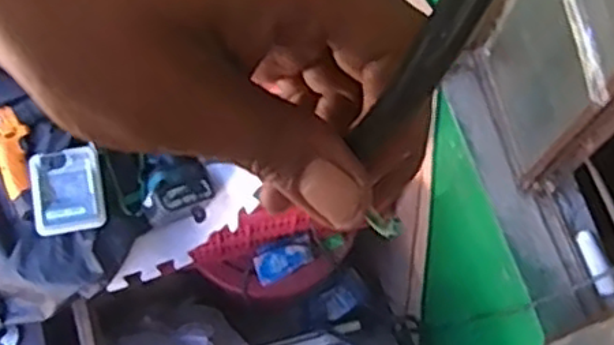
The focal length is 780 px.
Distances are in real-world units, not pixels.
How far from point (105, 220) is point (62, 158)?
0.133m

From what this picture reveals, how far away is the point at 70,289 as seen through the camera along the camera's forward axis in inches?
52.24

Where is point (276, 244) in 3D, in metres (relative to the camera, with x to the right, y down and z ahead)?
(-0.071, 0.164, 1.762)

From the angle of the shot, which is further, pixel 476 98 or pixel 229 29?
pixel 476 98

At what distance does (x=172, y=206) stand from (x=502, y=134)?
1.931 feet

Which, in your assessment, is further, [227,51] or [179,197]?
[179,197]

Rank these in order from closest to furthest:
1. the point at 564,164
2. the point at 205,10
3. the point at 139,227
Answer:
the point at 205,10, the point at 564,164, the point at 139,227

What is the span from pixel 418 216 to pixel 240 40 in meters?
1.537

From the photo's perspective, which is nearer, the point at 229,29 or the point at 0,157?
the point at 229,29

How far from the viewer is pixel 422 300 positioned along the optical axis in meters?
1.887

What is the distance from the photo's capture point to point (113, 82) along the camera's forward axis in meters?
0.202

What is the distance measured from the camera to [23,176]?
1329mm

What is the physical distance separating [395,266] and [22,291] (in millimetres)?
936

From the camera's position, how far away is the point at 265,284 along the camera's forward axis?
175.9cm

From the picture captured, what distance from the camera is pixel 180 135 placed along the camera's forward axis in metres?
0.209

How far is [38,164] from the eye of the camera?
52.23 inches

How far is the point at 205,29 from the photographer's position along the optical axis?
0.205 m

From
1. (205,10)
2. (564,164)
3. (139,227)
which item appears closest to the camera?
(205,10)

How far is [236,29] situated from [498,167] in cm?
121.0

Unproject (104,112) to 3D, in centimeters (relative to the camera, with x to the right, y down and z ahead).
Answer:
(-5.4, -1.6, 20.7)

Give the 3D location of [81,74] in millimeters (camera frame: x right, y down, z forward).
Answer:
(-59, -26, 203)

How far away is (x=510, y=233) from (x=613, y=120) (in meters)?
0.313

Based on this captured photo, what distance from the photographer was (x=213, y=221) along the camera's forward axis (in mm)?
1410
